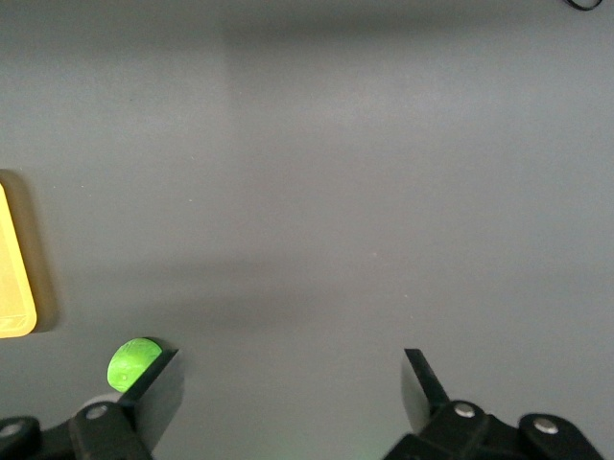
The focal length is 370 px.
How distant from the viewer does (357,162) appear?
546 mm

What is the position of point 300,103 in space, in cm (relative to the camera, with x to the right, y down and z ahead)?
(-1.2, -18.2, 53.0)

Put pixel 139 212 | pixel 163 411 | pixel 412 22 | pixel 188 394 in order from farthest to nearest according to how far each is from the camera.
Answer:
pixel 188 394
pixel 139 212
pixel 412 22
pixel 163 411

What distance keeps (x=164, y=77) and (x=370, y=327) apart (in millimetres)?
489

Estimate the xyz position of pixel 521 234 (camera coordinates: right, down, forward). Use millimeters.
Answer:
(325, 4, 566)

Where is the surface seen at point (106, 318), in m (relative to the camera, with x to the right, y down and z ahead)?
(-0.332, 0.142, 0.601)

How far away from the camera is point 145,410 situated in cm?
11.7

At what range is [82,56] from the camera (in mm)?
519

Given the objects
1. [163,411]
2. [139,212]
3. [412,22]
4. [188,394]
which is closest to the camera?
[163,411]

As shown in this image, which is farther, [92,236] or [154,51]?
[92,236]

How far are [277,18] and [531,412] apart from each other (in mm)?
747

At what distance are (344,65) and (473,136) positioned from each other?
8.34 inches

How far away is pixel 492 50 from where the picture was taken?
1.681ft

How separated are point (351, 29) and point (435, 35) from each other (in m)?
0.116

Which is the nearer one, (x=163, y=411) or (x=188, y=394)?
(x=163, y=411)

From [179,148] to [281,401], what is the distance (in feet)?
1.457

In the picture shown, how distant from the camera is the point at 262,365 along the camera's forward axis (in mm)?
616

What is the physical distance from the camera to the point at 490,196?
554 mm

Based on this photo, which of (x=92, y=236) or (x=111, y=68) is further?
(x=92, y=236)

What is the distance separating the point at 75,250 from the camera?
0.578 meters

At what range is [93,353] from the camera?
0.615 metres

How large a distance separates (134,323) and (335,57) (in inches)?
20.32

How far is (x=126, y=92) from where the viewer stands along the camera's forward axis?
1.734ft
